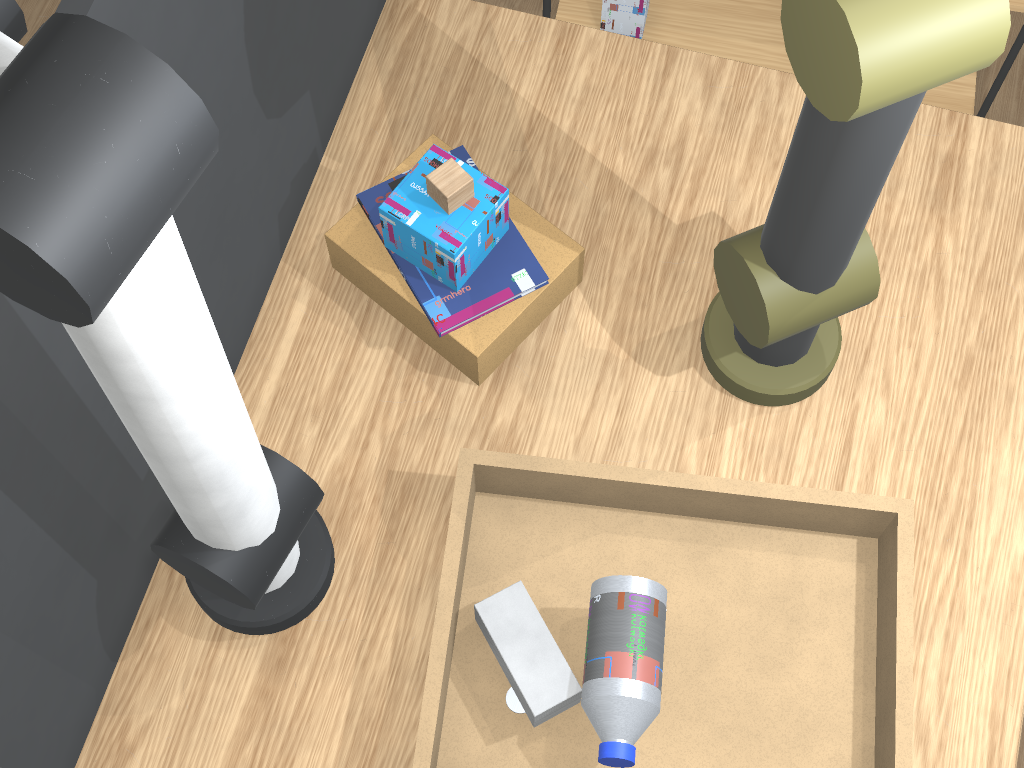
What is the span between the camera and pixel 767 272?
46.28 inches

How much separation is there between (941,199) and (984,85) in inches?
37.99

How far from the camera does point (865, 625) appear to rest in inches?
49.14

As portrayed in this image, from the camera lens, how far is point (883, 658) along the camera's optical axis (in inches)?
47.59

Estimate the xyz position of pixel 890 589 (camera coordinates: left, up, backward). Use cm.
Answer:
(-32.8, -17.8, -121.1)

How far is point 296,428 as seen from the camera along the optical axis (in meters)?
1.331

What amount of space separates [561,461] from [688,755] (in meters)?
0.275

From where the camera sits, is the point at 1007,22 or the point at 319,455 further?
the point at 319,455

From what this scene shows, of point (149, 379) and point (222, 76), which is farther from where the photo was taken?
point (222, 76)

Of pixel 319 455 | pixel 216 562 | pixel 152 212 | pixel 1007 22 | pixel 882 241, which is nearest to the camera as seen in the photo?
pixel 152 212

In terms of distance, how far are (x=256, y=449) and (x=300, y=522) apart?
0.536 ft

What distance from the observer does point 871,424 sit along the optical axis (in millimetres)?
1331

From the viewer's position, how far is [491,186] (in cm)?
126.8

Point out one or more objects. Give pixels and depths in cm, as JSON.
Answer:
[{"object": "box", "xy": [440, 231], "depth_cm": 124.9}, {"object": "block", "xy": [527, 653], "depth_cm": 118.6}]

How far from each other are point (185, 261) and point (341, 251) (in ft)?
1.935

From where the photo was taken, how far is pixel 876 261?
3.915ft

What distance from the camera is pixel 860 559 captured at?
4.178ft

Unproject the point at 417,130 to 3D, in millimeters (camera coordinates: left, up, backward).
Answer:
(99, 266, -1470)
